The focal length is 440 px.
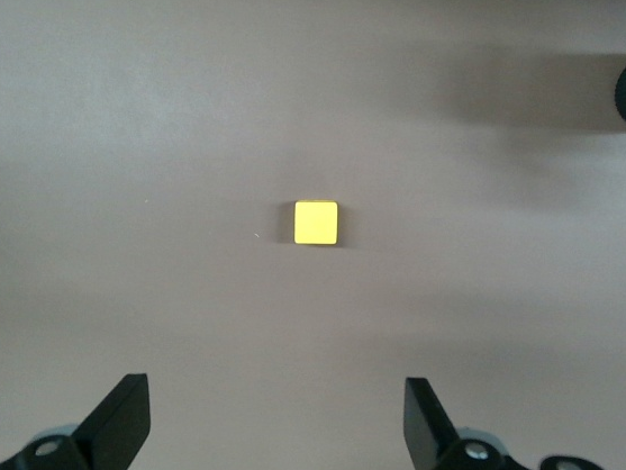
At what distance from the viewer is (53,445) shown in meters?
0.107

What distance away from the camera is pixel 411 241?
0.570 meters

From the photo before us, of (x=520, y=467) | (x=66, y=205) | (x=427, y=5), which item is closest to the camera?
(x=520, y=467)

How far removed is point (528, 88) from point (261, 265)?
409mm

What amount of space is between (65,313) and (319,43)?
0.489 m

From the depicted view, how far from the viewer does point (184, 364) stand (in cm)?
59.3

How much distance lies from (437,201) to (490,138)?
103 mm

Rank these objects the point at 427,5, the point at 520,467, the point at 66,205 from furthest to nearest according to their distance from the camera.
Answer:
the point at 66,205
the point at 427,5
the point at 520,467

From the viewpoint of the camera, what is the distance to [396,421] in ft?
1.977

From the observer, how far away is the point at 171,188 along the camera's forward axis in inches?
22.13

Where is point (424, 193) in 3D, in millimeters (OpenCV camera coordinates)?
(143, -53, 562)

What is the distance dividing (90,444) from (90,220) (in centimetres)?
51.8

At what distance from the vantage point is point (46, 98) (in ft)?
1.796

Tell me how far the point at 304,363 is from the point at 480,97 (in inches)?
16.40

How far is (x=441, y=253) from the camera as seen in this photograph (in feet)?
1.877

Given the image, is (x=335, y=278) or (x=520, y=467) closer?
(x=520, y=467)

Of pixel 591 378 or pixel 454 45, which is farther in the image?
pixel 591 378

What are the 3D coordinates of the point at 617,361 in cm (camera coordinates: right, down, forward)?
(41.3, 17.2, 58.9)

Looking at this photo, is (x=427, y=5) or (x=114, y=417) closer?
(x=114, y=417)

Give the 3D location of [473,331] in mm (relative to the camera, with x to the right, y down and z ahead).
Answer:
(216, 129, 585)

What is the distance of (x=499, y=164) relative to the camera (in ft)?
1.825

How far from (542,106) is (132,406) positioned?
0.579 m

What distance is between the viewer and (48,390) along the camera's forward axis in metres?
0.599
